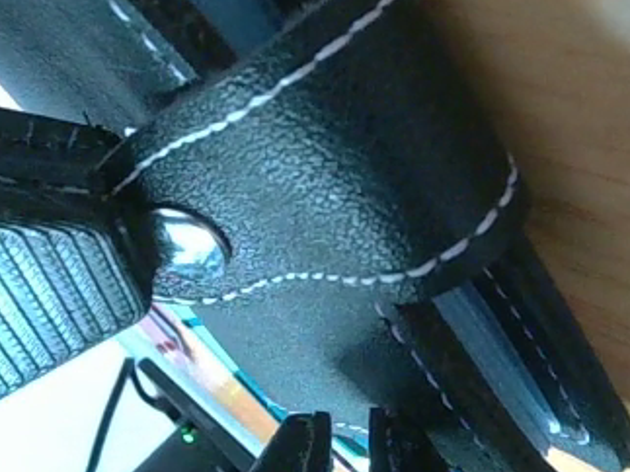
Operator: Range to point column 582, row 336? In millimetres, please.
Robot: In this image, the depth of point column 582, row 336 is roughly 74 mm.
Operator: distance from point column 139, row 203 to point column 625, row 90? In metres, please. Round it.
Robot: As the crow flies, point column 139, row 203 to point column 625, row 90 is 0.04 m.
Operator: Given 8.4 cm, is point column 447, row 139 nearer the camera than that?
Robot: yep
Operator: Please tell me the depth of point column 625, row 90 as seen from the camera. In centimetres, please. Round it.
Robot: The camera is separated from point column 625, row 90 by 5 cm.
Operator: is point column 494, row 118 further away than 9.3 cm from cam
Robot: nope
